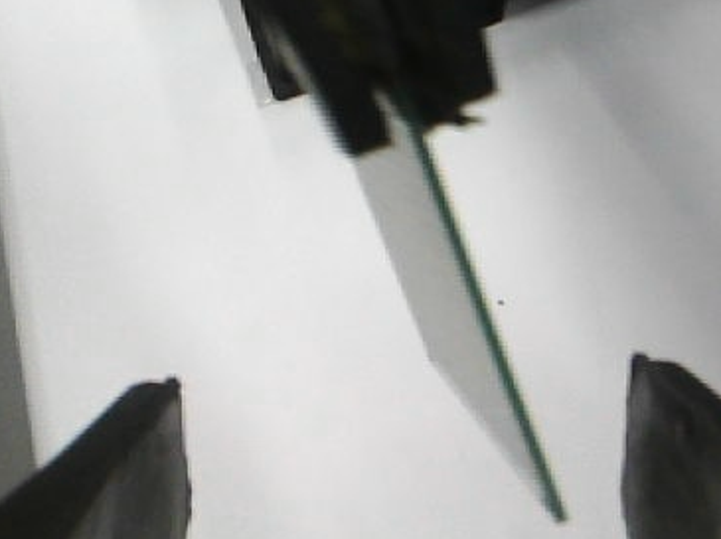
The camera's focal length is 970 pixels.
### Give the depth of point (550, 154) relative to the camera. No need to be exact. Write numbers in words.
Thirty-three centimetres

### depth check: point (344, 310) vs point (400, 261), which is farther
Point (344, 310)

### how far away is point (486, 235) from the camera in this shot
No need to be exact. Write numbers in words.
Thirty-one centimetres

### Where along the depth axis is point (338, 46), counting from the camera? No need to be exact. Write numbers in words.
Nine centimetres

